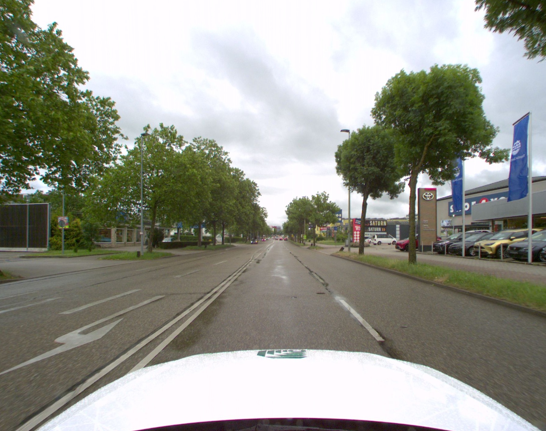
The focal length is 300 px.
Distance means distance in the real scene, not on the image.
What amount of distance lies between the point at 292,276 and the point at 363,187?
36.7ft

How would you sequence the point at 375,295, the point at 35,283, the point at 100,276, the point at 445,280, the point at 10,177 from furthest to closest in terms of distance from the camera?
the point at 10,177, the point at 100,276, the point at 35,283, the point at 445,280, the point at 375,295

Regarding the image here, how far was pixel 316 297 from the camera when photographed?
7.43 meters

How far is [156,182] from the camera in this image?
26604 mm

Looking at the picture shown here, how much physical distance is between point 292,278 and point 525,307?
6.80 m

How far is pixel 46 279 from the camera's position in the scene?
42.9 feet

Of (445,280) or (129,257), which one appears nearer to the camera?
(445,280)

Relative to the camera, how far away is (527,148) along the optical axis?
14.2 meters

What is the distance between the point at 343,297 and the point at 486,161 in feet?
26.3

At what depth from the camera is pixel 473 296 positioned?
7.08 m

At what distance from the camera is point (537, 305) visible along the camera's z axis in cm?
550

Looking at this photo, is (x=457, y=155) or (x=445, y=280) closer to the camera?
(x=445, y=280)

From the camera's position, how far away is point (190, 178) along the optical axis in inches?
1037

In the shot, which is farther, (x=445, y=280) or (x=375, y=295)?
(x=445, y=280)

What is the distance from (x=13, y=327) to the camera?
5418 mm

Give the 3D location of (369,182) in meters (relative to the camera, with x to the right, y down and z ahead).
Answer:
(6.90, -2.27, 21.30)

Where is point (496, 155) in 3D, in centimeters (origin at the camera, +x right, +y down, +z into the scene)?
(784, -205, 1051)

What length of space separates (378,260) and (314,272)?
456cm

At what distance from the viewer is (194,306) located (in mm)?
6703

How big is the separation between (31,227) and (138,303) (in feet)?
105

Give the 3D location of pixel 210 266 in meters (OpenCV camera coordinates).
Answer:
(-3.58, 2.90, 17.01)

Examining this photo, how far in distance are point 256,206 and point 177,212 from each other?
73.6ft

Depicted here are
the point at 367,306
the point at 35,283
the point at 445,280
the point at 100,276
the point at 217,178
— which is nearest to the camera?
the point at 367,306
